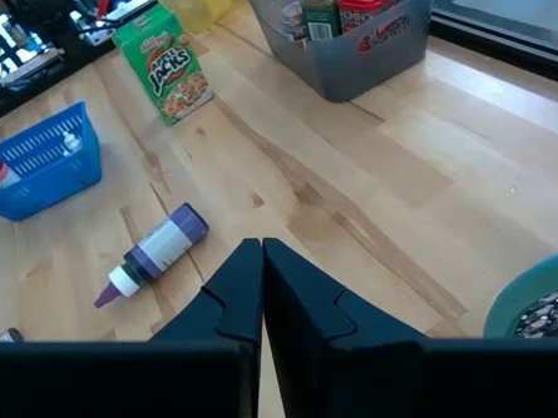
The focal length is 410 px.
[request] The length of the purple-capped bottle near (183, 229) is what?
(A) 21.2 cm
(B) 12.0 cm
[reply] B
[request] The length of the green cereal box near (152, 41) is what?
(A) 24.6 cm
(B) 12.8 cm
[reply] B
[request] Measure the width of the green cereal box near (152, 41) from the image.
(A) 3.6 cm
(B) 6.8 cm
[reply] B
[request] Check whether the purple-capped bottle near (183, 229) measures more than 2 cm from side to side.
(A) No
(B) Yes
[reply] B
